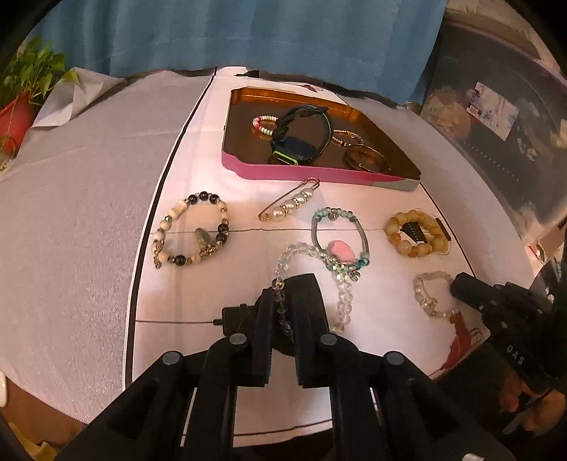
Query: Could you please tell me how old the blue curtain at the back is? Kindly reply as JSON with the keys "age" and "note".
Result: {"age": null, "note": "I can't tell the curtain's age from a photo."}
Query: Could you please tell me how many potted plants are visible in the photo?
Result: One potted plant.
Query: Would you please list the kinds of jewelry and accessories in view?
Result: Beaded bracelets, a safety pin with pearly beads, a black watch.
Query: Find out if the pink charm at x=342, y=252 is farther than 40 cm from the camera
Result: No.
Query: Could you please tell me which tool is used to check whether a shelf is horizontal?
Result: A spirit level.
